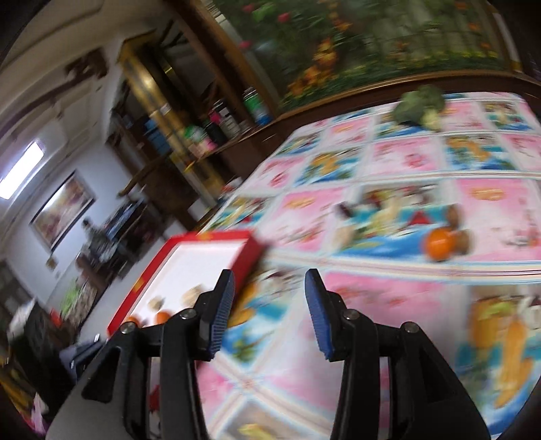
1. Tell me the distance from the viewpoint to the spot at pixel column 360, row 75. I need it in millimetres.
It's 942 mm away.
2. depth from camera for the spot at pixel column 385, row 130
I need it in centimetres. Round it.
Roughly 37 cm from the viewpoint.
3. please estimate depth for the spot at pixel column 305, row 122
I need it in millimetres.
Roughly 1304 mm.
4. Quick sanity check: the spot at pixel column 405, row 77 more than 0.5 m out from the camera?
yes
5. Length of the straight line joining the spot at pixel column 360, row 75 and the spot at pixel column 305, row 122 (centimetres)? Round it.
Approximately 52 cm.
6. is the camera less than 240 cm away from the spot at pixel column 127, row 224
no
